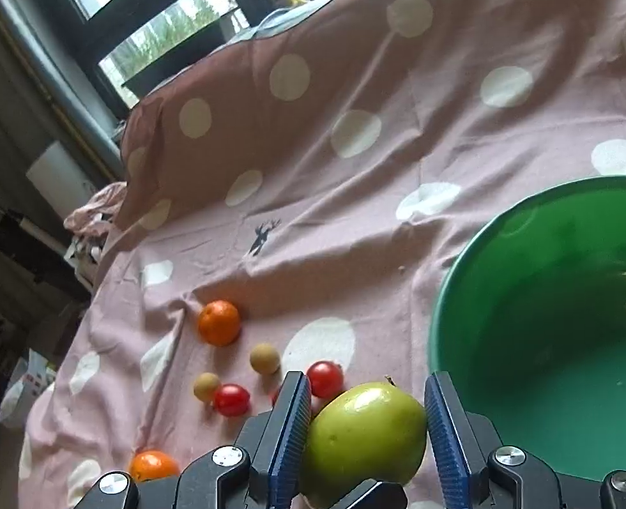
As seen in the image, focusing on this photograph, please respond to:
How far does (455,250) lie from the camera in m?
0.272

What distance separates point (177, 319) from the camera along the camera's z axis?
1.293ft

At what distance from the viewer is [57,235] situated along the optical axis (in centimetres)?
127.9

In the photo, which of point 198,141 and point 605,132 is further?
point 198,141

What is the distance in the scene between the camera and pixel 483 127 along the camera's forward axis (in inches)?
15.75

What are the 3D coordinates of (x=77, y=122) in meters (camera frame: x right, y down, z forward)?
(-0.789, -0.438, 1.084)

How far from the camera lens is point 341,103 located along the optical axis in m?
0.518

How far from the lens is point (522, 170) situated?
0.333m

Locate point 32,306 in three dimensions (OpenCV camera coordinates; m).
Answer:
(-1.621, 0.253, 1.821)

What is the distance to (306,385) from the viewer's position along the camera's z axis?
0.373 ft

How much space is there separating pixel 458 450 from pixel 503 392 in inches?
6.09

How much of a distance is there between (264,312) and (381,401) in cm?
28.1

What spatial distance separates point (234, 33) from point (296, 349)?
3.969ft

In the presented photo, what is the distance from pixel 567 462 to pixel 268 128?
574 millimetres

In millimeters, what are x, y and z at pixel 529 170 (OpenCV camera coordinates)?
(203, -84, 329)

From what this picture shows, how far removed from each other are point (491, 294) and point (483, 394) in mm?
61

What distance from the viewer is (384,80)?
0.485 metres

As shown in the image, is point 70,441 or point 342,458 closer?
point 342,458

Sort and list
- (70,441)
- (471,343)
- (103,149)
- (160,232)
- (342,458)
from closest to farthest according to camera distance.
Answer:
(342,458), (471,343), (70,441), (160,232), (103,149)

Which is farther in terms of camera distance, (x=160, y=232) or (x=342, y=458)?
(x=160, y=232)

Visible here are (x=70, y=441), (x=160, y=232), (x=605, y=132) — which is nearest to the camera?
(x=605, y=132)

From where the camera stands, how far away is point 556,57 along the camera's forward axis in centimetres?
37.1

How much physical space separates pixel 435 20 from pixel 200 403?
547 mm
